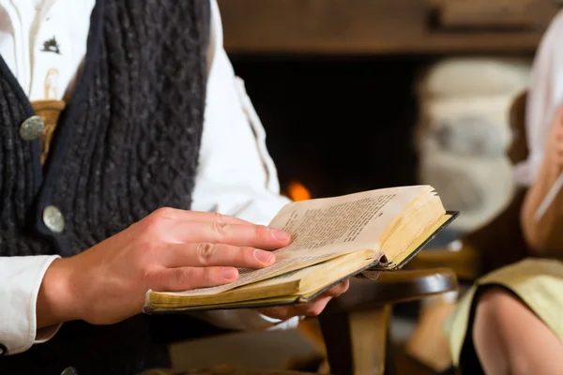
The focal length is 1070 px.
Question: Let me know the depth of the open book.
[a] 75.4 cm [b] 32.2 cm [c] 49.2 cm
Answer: [a]

